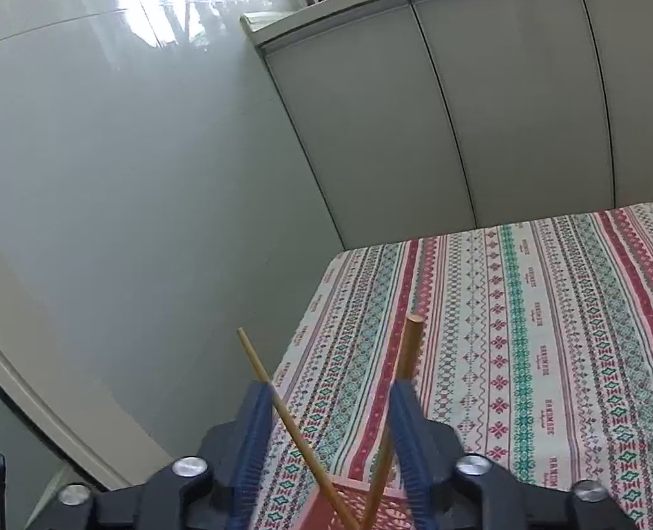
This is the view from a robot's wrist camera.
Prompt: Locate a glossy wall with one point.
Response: (104, 158)

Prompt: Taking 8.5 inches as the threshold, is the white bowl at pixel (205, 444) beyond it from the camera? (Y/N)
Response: White bowl not visible

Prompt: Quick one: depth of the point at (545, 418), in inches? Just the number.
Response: 12.1

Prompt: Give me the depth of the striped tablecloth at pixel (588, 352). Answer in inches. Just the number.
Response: 13.4

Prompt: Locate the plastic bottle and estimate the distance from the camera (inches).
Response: Not in view

